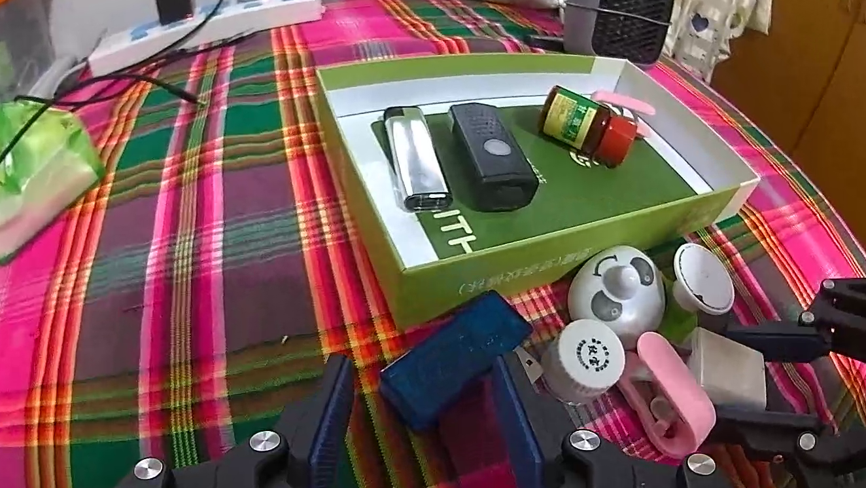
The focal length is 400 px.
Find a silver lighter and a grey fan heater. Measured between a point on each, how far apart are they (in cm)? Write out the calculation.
Silver lighter: at (414, 160), depth: about 18.8 cm
Grey fan heater: at (621, 4), depth: about 26.9 cm
Gap in the image plane: about 24.9 cm
Depth gap = 26.9 - 18.8 = 8.1 cm
Distance = sqrt(gap in the image plane^2 + depth gap^2) = sqrt(24.9^2 + 8.1^2) = 26.2 cm
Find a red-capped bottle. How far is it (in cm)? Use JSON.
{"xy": [590, 125], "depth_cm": 20.0}
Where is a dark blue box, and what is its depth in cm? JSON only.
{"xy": [454, 357], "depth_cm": 12.6}
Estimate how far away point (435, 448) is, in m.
0.12
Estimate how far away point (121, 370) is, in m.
0.12
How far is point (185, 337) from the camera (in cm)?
13.5
